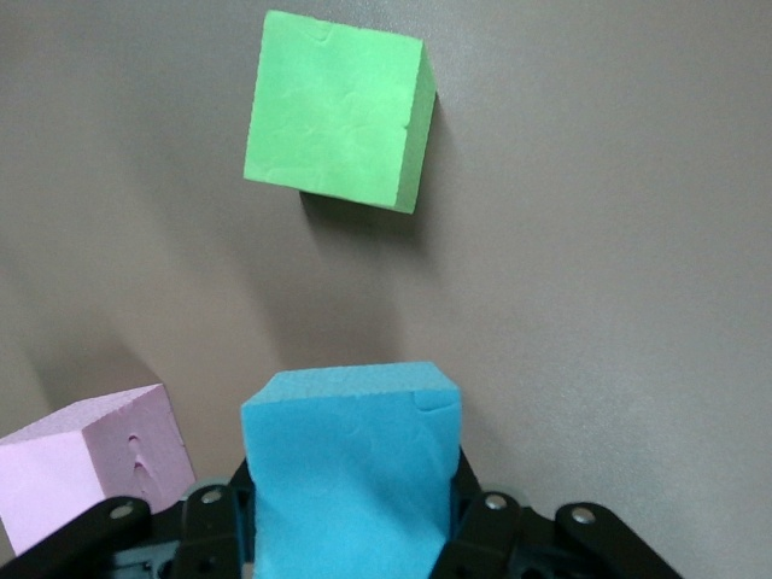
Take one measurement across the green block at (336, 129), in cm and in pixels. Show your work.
True span ≈ 6.0 cm
Endpoints: (324, 195), (356, 28)
Apparent span = √((356 - 324)² + (195 - 28)²) = 170 px
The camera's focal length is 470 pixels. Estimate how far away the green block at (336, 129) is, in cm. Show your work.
Distance = focal length × true span / apparent span = 470 × 6.0 / 170 = 16.6 cm
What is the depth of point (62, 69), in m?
0.245
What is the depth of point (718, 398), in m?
0.222
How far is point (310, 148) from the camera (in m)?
0.173
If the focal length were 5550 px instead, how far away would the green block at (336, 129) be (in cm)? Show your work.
Distance = focal length × true span / apparent span = 5550 × 6.0 / 170 = 195.9 cm
